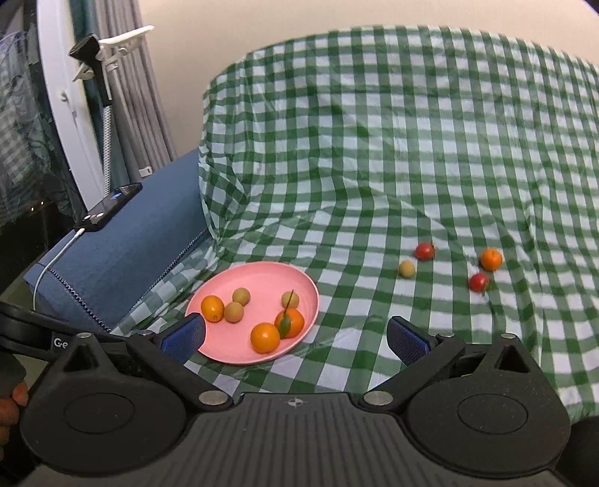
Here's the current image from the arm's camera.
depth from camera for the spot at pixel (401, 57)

approximately 21.0 inches

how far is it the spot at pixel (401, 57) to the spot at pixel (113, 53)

approximately 33.1 inches

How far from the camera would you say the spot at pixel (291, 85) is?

approximately 25.1 inches

